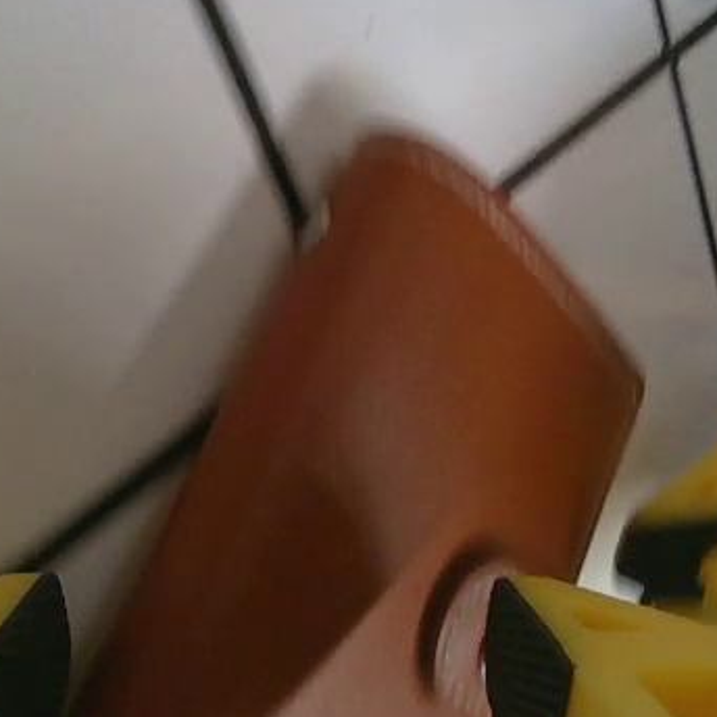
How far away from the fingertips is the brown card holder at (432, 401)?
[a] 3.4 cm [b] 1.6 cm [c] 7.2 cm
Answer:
[a]
